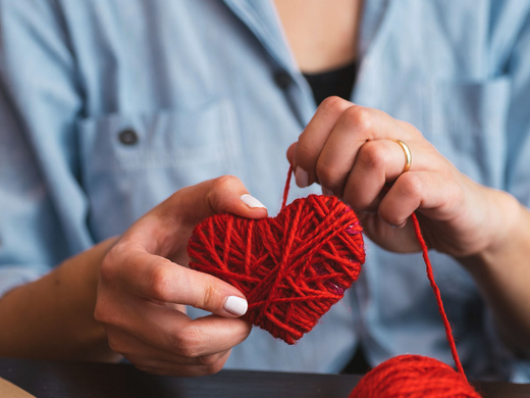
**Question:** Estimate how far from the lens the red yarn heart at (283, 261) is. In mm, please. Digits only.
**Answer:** 450

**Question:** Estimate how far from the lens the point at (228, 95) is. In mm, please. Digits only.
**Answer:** 699

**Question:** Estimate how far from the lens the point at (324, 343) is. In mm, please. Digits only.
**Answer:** 696

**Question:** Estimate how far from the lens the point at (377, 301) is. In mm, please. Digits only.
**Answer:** 712

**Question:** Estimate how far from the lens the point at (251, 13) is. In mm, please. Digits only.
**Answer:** 668

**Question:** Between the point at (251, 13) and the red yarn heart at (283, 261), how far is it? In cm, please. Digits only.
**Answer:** 28.9

